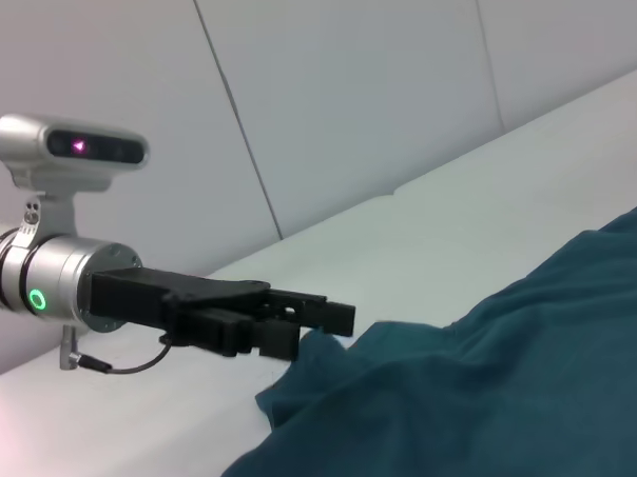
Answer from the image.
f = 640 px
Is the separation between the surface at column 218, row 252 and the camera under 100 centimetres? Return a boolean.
True
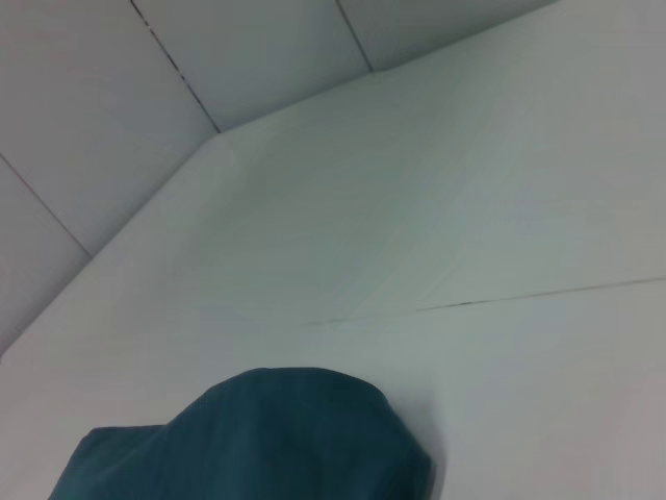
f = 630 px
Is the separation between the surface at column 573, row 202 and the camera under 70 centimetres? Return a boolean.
True
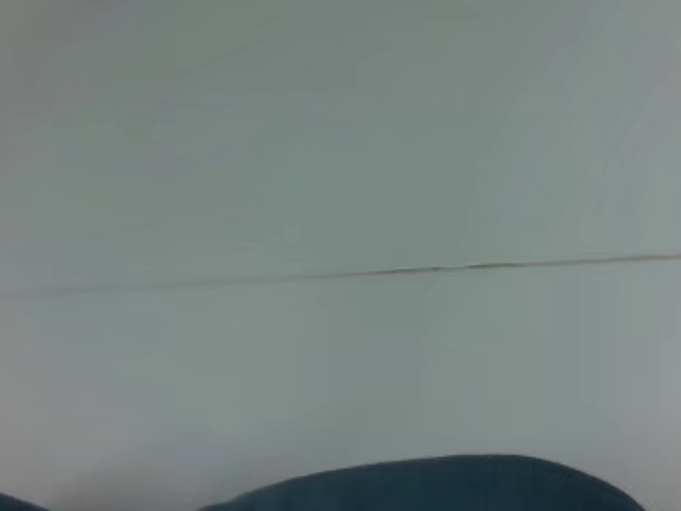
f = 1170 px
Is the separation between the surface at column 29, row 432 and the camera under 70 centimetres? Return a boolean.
True
